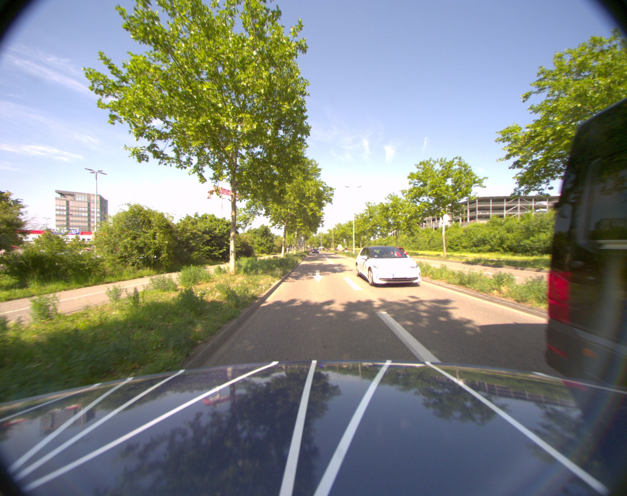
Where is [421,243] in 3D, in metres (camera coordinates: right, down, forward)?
(25.37, -1.74, 52.39)

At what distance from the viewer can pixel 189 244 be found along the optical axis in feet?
58.9

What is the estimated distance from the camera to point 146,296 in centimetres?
710

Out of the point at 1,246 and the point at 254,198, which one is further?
the point at 254,198

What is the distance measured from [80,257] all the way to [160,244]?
331cm

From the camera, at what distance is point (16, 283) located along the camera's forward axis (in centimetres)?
872

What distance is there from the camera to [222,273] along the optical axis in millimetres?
11945

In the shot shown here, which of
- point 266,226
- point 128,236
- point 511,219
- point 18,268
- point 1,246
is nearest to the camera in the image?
point 1,246

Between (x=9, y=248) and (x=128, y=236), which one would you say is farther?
(x=128, y=236)

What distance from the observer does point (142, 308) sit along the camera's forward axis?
18.0 ft

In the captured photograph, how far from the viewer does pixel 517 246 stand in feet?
88.2

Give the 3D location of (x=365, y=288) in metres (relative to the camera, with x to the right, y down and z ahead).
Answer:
(1.95, 1.44, 8.41)

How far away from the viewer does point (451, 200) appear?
24199 mm

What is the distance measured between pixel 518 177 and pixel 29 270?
24.8 metres

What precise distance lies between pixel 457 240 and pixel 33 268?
48454mm

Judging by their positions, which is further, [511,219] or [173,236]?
[511,219]

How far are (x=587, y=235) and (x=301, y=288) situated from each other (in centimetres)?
810

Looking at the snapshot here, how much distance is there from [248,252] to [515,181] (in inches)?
1213

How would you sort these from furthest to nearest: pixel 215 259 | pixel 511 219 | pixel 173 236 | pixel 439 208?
pixel 511 219
pixel 439 208
pixel 215 259
pixel 173 236

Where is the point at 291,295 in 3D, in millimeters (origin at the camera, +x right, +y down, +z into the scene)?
(-847, 1593, 7869)

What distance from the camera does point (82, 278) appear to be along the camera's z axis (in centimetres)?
991

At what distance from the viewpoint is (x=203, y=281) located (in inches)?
352

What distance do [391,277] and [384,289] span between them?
60cm
